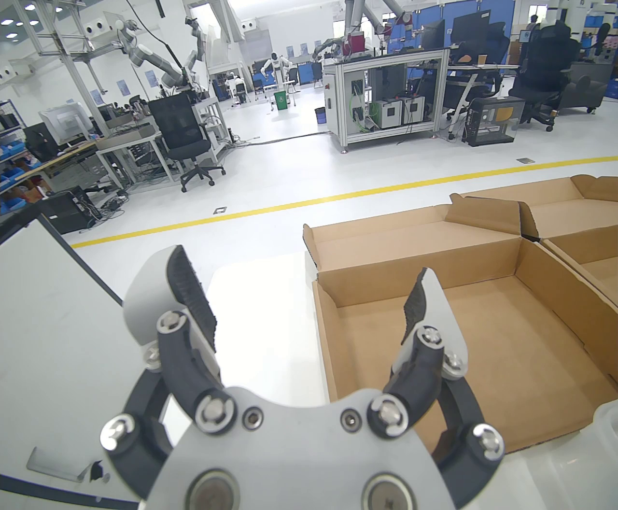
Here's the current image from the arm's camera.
Which lies at a shorter distance from the camera: the spot at pixel (102,155) or the spot at pixel (426,53)?
=> spot at pixel (426,53)
Which lies at a shorter distance from the camera: the spot at pixel (340,315) or the spot at pixel (154,191)?
=> spot at pixel (340,315)
Which lies at a shorter distance from the camera: the spot at pixel (510,191) or the spot at pixel (458,249)?
=> spot at pixel (458,249)
I want to know how far the spot at pixel (276,171) is from the camera. Give it in m. Leave out the unit.
=> 2.83
Can you measure the spot at pixel (340,315) to the spot at pixel (154,191) (m)? Leave out the unit.
=> 3.45
Between the spot at pixel (102,155) and the spot at pixel (426,53), how far is it (m)? Leave out the unit.
=> 4.13
how far between the spot at pixel (510,191) and the spot at pixel (458,249)
Give it in m. Leave out the unit.
=> 0.35
